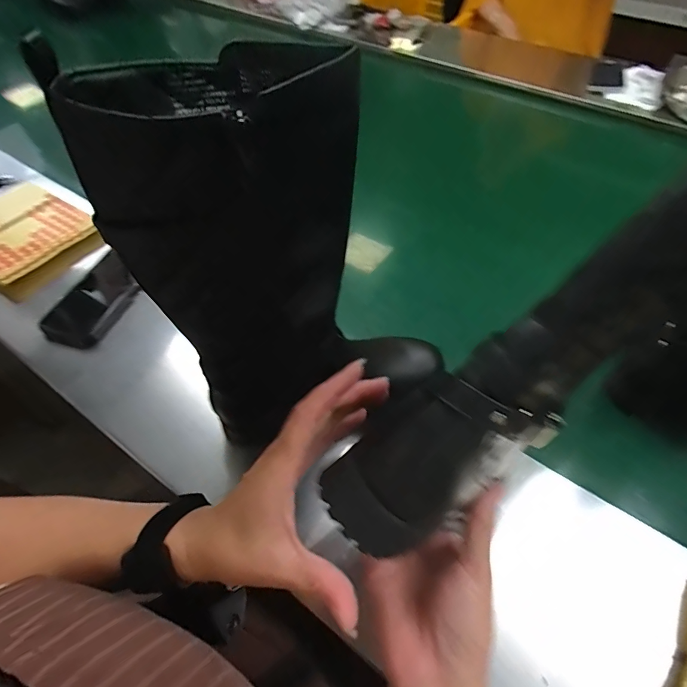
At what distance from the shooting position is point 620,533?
2.168 ft

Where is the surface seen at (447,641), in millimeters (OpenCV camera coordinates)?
(60, 172, 243)

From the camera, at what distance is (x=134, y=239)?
0.242m

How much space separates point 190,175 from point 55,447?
1299mm

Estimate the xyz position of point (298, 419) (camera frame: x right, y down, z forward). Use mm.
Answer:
(-27, 46, 253)

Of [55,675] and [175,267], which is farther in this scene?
[175,267]

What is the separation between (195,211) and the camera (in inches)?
8.76

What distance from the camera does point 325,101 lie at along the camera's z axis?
226 mm

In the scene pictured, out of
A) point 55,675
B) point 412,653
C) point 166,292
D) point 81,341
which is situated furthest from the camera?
point 81,341

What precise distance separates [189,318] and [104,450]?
124.0 centimetres

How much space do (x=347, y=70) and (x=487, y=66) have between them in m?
1.676

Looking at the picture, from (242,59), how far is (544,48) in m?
1.444

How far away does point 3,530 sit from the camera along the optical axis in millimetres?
307

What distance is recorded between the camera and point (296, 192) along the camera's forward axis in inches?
9.56

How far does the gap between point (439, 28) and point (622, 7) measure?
564 millimetres

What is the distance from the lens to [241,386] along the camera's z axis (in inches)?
15.44

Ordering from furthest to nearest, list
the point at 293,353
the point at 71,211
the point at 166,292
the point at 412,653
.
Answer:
the point at 71,211 > the point at 293,353 > the point at 166,292 > the point at 412,653

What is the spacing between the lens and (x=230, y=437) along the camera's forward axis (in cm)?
46.3

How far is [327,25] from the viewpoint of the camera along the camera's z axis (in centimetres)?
124.6

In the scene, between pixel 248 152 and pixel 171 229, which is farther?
pixel 171 229

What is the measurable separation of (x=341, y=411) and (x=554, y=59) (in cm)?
153.7

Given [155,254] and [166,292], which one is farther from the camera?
[166,292]

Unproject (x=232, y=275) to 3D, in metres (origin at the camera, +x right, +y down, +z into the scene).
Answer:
(-0.072, -0.044, 0.275)
